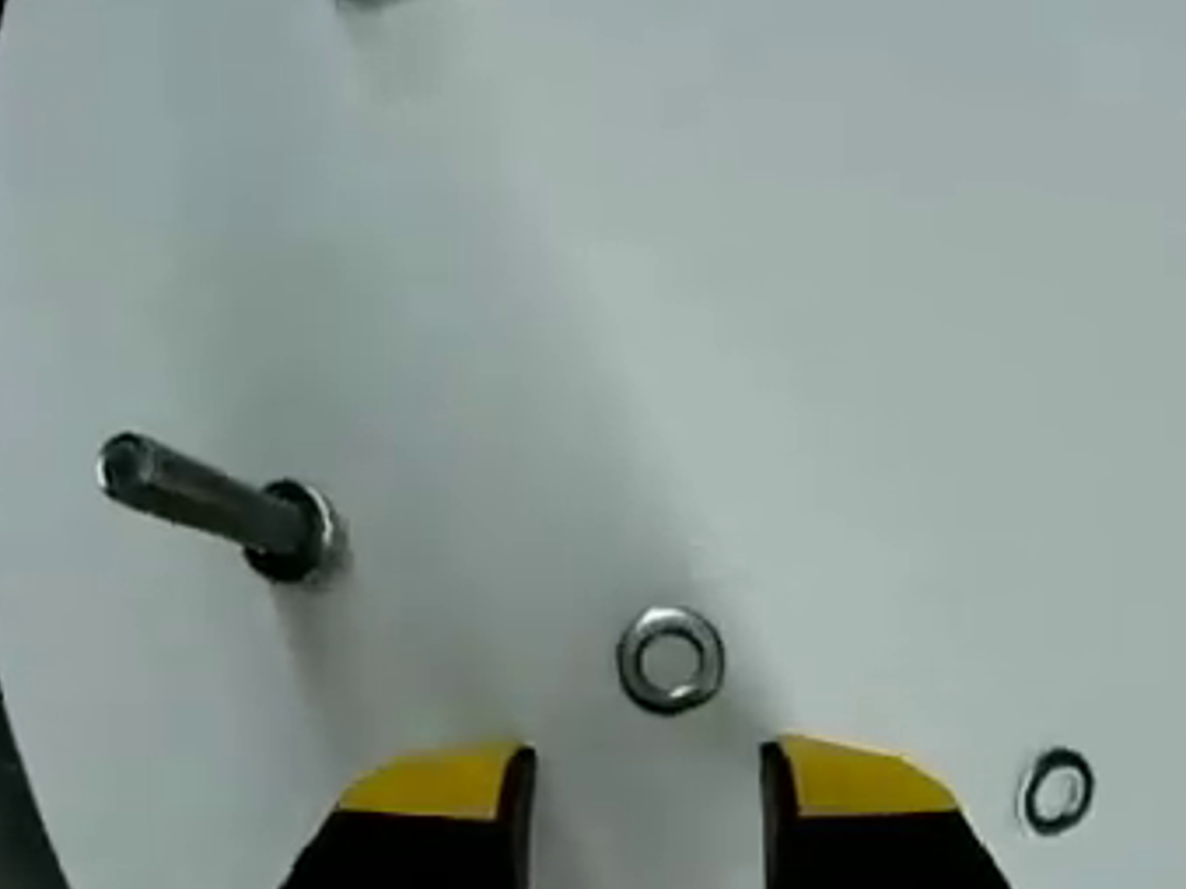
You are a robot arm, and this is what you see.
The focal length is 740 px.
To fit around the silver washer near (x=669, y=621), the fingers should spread 0.020 metres.
